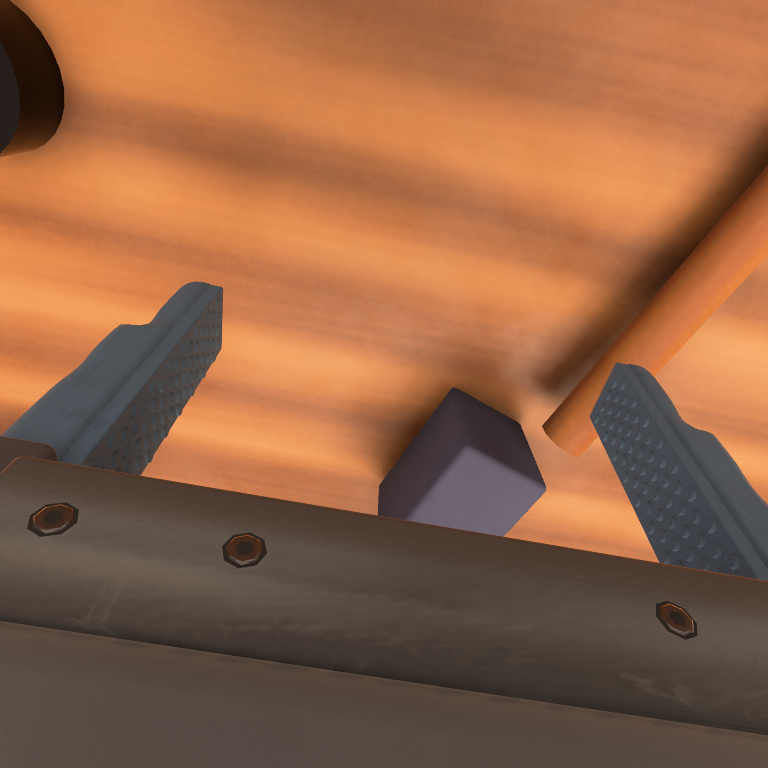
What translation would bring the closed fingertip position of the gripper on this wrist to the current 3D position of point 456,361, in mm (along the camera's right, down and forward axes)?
(19, 0, 57)

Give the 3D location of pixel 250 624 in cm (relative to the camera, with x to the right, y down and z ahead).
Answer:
(-1.3, 2.3, 5.2)

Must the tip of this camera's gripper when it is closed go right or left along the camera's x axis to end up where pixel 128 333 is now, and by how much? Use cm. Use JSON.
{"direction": "left", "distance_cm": 6.4}

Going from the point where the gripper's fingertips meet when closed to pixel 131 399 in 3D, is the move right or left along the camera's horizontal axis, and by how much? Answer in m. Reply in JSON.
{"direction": "left", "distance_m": 0.056}

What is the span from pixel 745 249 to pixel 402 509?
139 millimetres

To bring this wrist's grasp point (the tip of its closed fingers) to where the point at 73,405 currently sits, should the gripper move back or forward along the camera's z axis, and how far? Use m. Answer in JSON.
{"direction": "back", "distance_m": 0.061}

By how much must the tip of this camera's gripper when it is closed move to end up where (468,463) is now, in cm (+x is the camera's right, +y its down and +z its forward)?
(1.9, 3.5, 2.5)

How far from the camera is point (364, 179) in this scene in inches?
6.94

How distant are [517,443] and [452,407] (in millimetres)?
28

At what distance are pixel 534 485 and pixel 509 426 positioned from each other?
0.034m

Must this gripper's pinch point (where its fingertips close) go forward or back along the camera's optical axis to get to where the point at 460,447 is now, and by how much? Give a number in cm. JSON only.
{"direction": "forward", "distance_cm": 2.5}

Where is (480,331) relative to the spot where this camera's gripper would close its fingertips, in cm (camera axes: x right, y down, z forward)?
(2.7, -1.2, 5.0)

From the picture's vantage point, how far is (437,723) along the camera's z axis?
4.7 centimetres

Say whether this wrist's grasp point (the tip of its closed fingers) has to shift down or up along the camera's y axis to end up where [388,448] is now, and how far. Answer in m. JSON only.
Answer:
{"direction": "down", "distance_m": 0.037}

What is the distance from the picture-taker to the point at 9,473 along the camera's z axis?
0.061 m

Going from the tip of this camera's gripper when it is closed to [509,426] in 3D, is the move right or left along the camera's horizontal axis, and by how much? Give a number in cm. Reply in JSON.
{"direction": "right", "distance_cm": 4.1}

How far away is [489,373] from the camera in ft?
0.692

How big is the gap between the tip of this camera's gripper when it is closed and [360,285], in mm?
54

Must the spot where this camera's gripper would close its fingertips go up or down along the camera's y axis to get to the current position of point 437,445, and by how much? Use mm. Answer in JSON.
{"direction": "down", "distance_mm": 31}

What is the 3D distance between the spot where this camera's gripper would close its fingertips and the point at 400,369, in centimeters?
6.0
